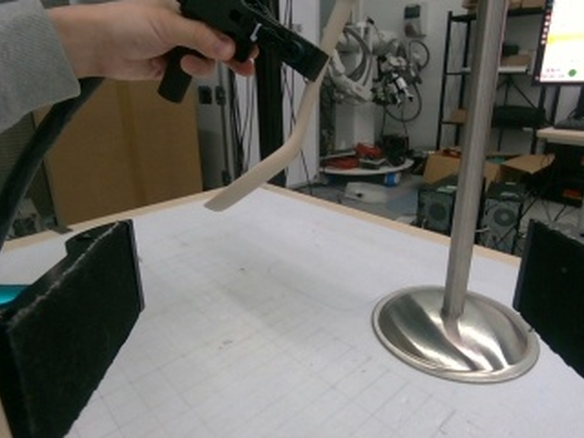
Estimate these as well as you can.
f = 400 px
From this vantage point, how far off is the spot at (579, 287)?
[A] 15 cm [B] 7 cm [C] 2 cm [D] 3 cm
Answer: [B]
What's the distance from my viewpoint to the spot at (411, 163)?
[A] 193 cm [B] 112 cm [C] 332 cm [D] 65 cm
Answer: [C]
Not the pixel distance, the real one: how far is the spot at (159, 161) from the spot at (411, 163)?
[A] 208 cm [B] 134 cm
Answer: [A]
How do the spot at (159, 161) and the spot at (493, 241) compare, which is closer to the camera?
[A] the spot at (493, 241) [B] the spot at (159, 161)
Answer: [A]
Let me check the distance from the spot at (168, 176) to the spot at (486, 221).
[A] 78 cm [B] 165 cm [C] 738 cm [D] 349 cm
Answer: [B]
The spot at (114, 199) — depth?
[A] 210 cm [B] 412 cm [C] 808 cm
Answer: [A]
